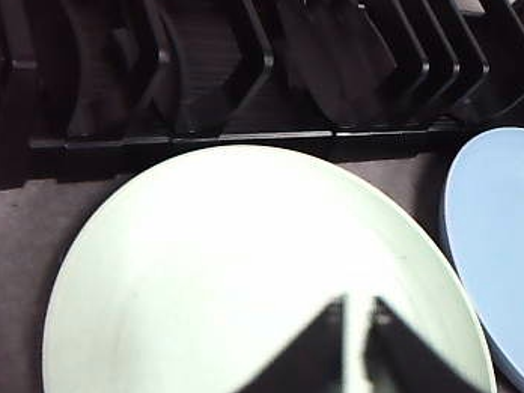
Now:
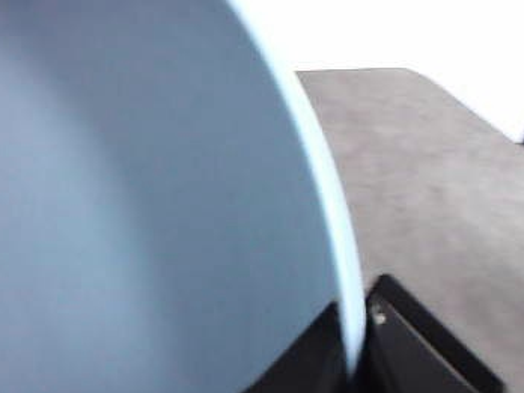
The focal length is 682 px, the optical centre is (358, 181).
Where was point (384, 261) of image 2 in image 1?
out of view
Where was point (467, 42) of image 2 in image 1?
out of view
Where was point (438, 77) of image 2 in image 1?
out of view
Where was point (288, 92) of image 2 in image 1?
out of view
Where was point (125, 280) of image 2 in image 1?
out of view
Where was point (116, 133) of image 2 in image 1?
out of view
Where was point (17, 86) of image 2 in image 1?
out of view
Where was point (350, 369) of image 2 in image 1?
on the gripper
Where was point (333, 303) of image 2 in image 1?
on the gripper
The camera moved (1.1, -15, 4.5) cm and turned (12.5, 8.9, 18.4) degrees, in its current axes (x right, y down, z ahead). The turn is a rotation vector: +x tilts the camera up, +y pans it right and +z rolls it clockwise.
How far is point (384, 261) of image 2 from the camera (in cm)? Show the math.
Match in image 1: out of view, so can't triangulate
Depth by eye ≈ 66.9 cm
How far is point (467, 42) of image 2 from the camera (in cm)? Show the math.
Match in image 1: out of view, so can't triangulate
Depth by eye ≈ 126.5 cm
